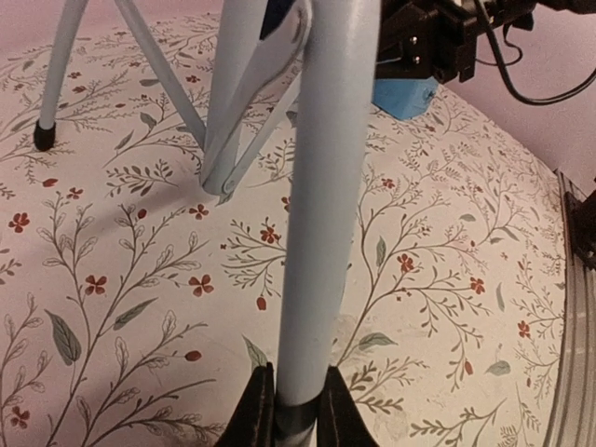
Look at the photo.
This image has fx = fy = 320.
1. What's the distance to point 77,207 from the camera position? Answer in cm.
17.9
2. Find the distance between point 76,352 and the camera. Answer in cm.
12.6
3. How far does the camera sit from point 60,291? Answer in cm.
14.3
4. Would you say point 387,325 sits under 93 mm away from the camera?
no
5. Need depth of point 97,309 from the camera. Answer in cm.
14.5
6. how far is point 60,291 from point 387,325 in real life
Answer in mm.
198
